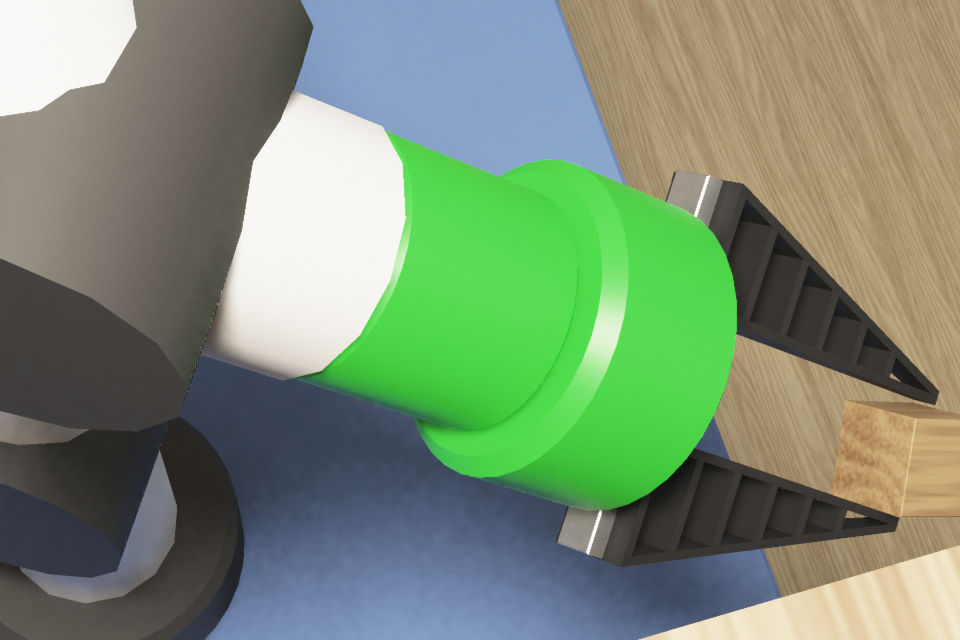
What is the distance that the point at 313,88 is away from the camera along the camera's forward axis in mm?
1113

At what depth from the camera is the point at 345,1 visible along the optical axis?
44.57 inches

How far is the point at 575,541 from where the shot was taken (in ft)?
2.184

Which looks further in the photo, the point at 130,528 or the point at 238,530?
the point at 238,530

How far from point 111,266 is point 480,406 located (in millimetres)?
130

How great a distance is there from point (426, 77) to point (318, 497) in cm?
20.2

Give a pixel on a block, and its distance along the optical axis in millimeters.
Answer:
[899, 458], 720 millimeters

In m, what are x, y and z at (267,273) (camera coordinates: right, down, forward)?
(-0.047, -0.010, 0.561)

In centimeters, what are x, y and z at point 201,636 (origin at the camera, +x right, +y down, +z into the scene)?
(-10.9, 12.4, 99.3)

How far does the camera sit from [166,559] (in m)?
0.980

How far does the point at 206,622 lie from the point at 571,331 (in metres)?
0.409

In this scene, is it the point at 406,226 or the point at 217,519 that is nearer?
the point at 406,226

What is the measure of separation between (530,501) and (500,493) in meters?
0.013

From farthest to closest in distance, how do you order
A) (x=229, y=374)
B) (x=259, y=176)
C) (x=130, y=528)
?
(x=229, y=374)
(x=130, y=528)
(x=259, y=176)

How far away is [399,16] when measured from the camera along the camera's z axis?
3.703 ft

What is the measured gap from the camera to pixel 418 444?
103.8cm

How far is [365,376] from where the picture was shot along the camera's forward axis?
596 mm

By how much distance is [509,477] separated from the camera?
0.630 m
